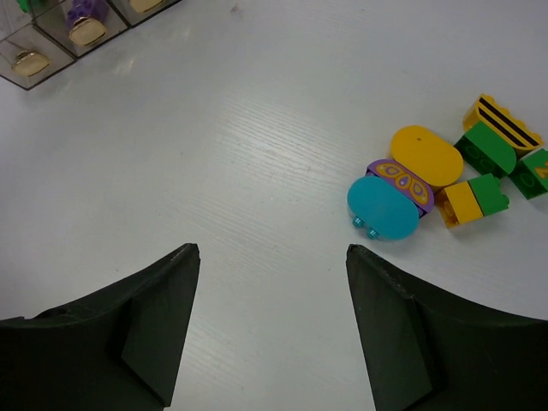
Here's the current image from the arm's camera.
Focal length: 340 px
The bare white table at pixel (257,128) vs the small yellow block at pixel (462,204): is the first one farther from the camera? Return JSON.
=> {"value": true}
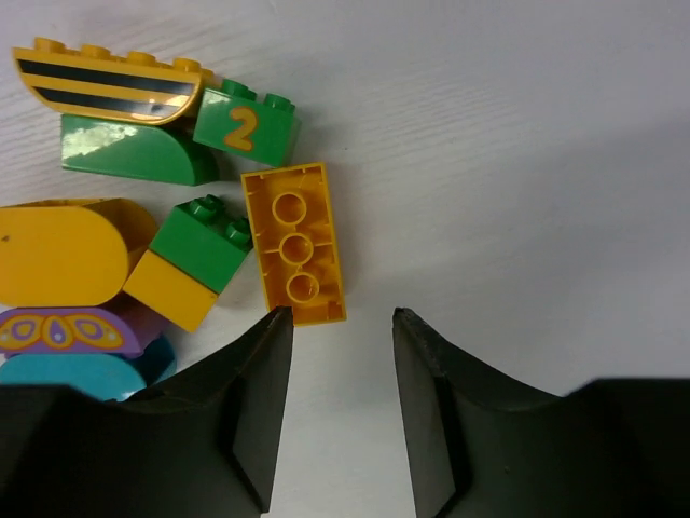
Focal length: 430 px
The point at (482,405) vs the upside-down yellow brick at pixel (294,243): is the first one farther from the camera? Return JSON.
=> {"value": false}
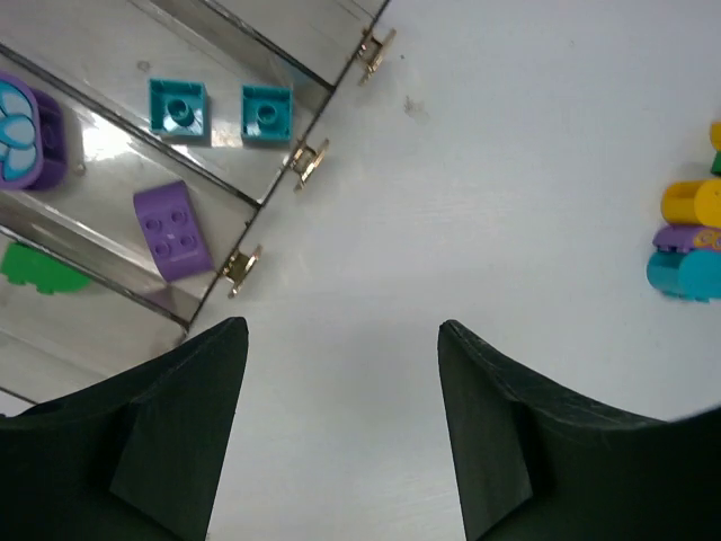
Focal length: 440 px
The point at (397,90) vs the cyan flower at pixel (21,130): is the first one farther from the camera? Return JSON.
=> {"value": true}
